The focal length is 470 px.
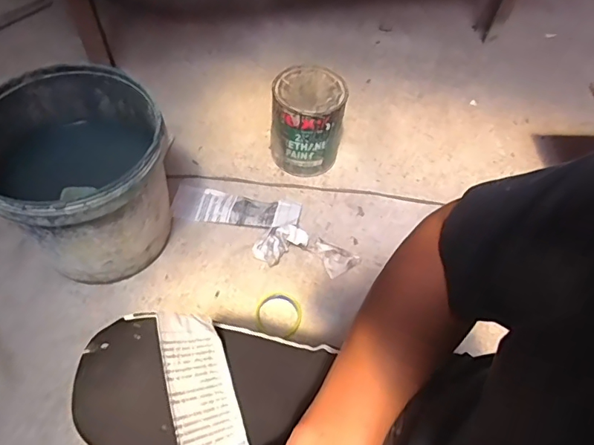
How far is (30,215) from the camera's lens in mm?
684

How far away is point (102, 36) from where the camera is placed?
3.691 feet

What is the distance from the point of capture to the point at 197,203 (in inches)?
42.06

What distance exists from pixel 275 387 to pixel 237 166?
0.75 metres

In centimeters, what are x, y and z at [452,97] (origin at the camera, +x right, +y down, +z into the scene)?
(44.5, -35.9, 132.9)

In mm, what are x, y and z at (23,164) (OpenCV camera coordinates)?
(-511, -110, 879)

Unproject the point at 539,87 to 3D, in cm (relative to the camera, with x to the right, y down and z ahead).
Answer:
(77.4, -43.4, 148.2)

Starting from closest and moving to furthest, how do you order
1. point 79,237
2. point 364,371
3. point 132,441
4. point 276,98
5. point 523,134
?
point 364,371, point 132,441, point 79,237, point 276,98, point 523,134

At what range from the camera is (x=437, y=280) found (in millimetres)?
365

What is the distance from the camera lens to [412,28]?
142.0 cm

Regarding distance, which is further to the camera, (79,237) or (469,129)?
(469,129)

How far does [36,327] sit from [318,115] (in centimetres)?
67.6

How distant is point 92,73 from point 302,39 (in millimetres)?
816

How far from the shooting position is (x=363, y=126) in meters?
1.23

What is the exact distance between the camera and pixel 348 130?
1.23 m

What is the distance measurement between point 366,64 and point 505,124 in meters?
0.42

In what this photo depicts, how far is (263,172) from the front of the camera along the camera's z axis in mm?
1132

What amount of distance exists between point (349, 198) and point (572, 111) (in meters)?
0.70

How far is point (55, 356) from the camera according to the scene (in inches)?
34.59

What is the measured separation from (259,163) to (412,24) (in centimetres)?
70.6

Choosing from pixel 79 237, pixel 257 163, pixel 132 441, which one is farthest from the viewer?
pixel 257 163

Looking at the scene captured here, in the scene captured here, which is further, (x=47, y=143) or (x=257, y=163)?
(x=257, y=163)

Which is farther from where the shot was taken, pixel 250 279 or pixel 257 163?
pixel 257 163
